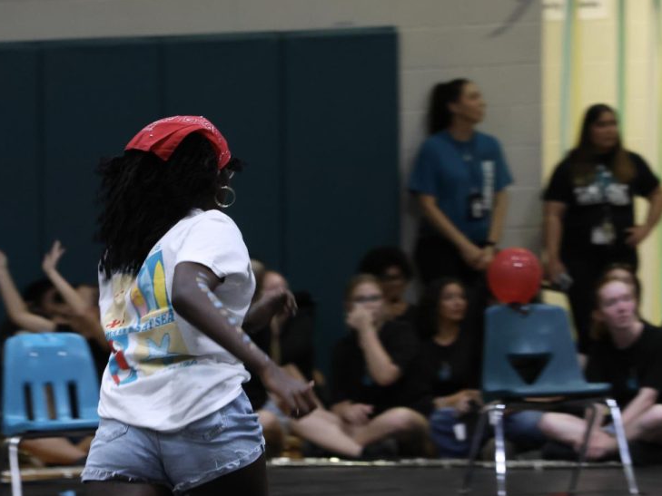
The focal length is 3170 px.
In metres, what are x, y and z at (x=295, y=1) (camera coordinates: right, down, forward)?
(-0.24, -1.69, 21.73)

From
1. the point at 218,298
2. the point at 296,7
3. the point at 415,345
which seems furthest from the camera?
the point at 296,7

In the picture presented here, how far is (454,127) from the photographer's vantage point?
21.0 metres

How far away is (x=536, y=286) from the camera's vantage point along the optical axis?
56.8 ft

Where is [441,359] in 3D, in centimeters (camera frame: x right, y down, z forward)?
(65, 66, 1875)

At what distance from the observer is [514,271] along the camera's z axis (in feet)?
56.6

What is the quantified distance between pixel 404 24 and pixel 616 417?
6408mm

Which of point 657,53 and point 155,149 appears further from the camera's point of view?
point 657,53

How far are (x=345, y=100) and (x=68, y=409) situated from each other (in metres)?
7.20

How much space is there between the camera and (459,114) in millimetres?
20853

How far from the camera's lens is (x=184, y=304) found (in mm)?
6876

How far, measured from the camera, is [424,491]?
1644 centimetres

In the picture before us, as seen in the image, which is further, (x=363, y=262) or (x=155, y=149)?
(x=363, y=262)

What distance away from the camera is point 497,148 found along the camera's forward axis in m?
21.0

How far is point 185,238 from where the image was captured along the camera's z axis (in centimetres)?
715

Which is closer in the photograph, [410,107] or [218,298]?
[218,298]

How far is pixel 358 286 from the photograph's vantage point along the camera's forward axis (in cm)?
1895

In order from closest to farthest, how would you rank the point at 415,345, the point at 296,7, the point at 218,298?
1. the point at 218,298
2. the point at 415,345
3. the point at 296,7

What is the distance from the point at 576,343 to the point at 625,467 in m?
4.09

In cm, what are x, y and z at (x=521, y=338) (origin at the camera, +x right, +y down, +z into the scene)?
(98, 47, 1636)

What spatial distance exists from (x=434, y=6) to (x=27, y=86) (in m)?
2.84

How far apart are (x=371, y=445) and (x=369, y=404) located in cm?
34

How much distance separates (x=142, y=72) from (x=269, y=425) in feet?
12.9
